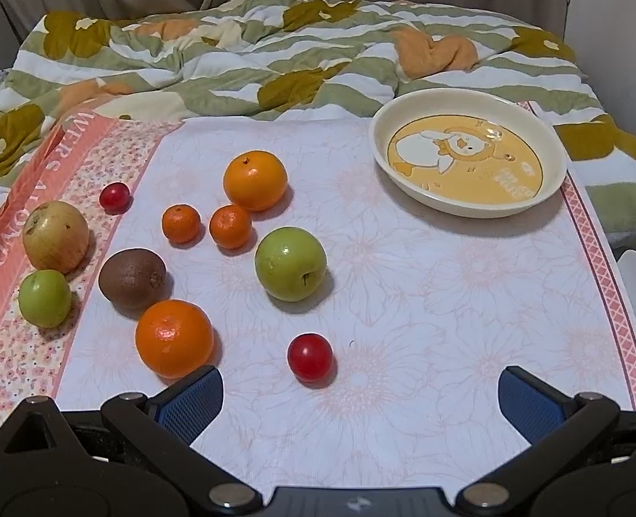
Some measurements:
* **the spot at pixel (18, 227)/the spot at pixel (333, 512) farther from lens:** spot at pixel (18, 227)
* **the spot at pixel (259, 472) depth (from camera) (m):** 0.257
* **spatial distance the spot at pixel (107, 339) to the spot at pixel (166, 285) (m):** 0.071
